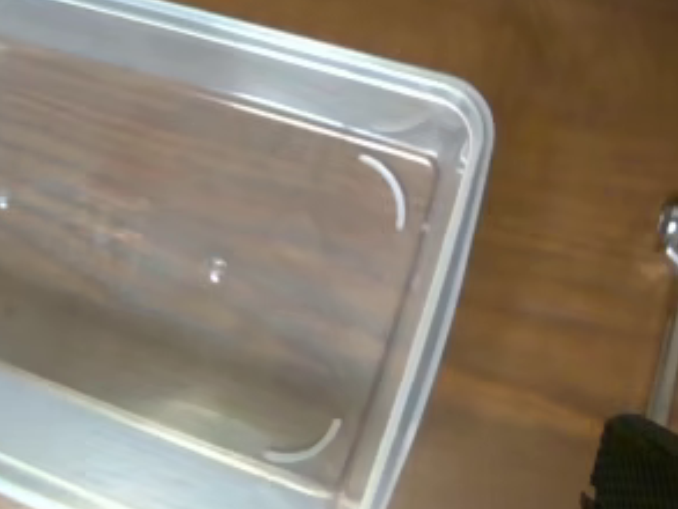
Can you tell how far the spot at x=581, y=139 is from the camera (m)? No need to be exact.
roughly 0.35 m

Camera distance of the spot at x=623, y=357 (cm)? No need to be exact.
roughly 34 cm

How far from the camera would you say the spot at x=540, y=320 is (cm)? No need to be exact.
roughly 35 cm

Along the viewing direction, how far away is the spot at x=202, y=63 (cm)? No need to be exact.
roughly 34 cm

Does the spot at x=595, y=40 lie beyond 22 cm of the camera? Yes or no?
yes

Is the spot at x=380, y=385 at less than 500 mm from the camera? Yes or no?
yes

